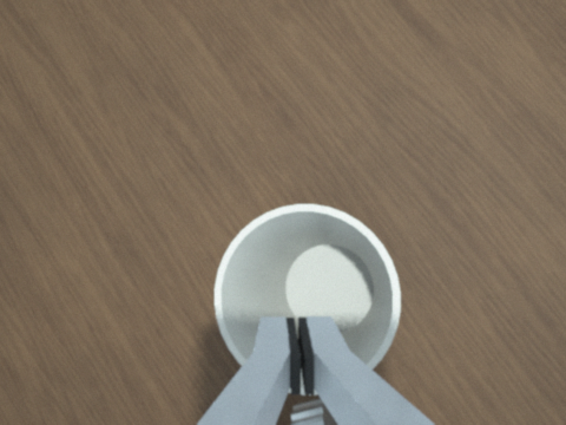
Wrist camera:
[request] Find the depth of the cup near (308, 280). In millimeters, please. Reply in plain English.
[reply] The distance between the lens and the cup near (308, 280) is 309 millimetres.
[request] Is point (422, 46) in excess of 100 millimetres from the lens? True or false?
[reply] True
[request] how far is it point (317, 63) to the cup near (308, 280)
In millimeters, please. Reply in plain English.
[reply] The cup near (308, 280) lies at a distance from point (317, 63) of about 129 millimetres.
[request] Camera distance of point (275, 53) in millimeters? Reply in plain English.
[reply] The photo places point (275, 53) at a depth of 330 millimetres.
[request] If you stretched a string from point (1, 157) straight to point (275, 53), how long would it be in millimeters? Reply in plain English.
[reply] Measured in 3D, the distance from point (1, 157) to point (275, 53) is 201 millimetres.
